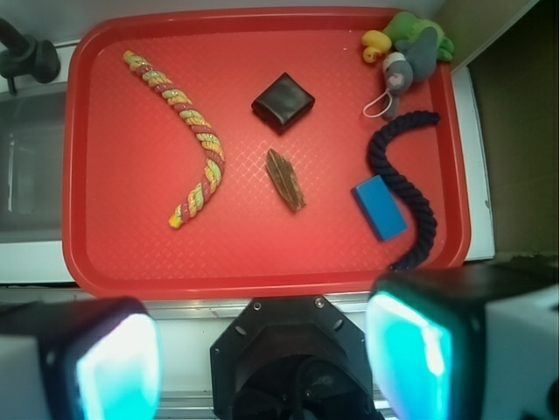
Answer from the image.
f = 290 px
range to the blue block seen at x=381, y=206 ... 0.285 m
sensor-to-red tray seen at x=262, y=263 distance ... 0.286 m
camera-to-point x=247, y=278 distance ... 0.282 m
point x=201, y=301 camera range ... 0.281 m
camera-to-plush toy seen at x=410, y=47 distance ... 0.280 m
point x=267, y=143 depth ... 0.297 m
